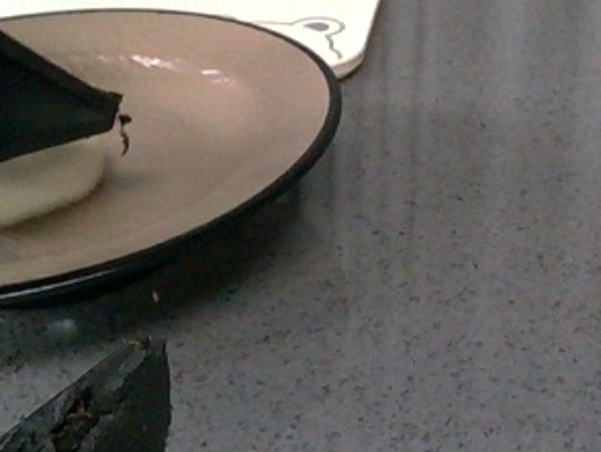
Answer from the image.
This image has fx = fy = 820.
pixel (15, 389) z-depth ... 0.26 m
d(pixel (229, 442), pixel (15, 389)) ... 0.07 m
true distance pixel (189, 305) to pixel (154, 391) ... 0.19 m
